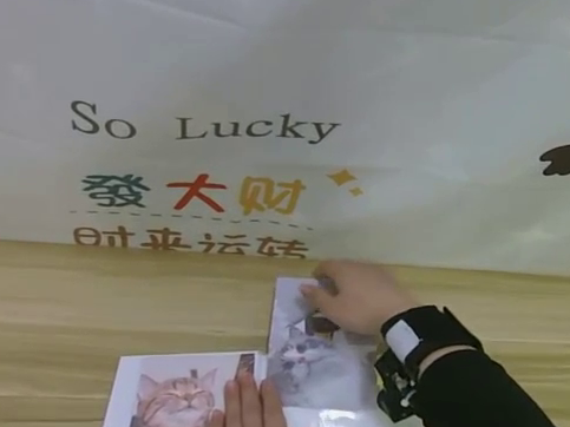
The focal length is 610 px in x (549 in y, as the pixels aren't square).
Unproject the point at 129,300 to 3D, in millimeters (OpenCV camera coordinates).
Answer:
(-158, 99, 639)

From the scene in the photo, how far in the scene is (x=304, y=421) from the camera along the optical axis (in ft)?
1.680

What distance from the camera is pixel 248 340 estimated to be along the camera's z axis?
1.992 feet

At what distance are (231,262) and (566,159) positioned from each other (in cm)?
36.4

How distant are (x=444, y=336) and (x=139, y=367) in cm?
28.4

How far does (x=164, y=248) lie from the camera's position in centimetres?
68.0

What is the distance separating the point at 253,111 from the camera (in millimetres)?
489

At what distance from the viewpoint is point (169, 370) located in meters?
0.563

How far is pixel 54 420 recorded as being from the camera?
545mm

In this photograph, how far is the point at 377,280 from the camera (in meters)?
0.547

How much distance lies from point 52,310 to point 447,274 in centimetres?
40.2

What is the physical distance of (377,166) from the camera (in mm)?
558

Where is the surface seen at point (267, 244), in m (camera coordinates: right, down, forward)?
(-0.019, 0.038, 0.672)

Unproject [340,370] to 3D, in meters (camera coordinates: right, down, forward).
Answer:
(0.051, 0.159, 0.553)

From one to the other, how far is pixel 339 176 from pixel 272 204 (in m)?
0.078

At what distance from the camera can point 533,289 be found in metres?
0.650
